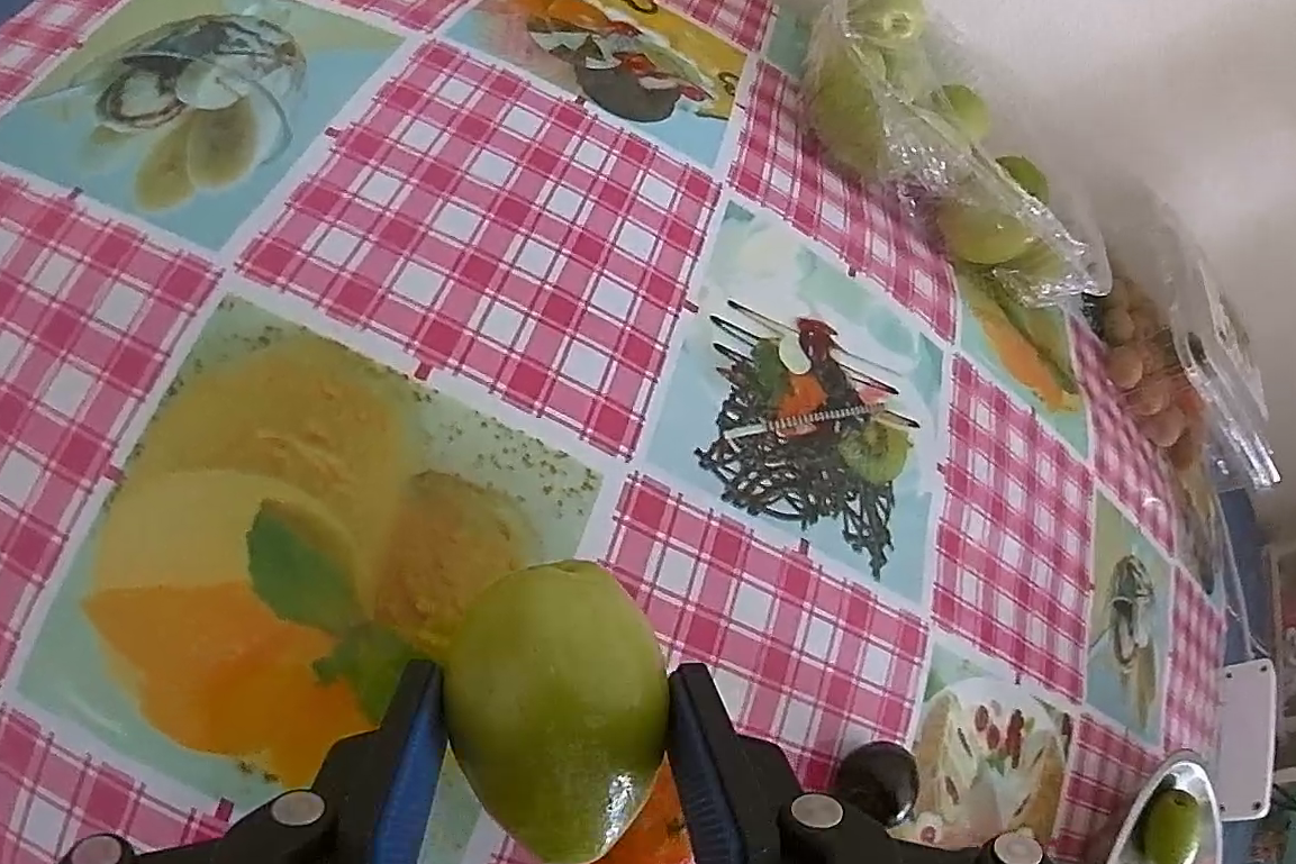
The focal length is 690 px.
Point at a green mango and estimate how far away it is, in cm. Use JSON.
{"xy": [558, 676], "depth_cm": 10.1}
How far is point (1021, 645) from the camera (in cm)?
22.5
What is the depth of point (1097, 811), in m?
0.22
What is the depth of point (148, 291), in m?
0.15
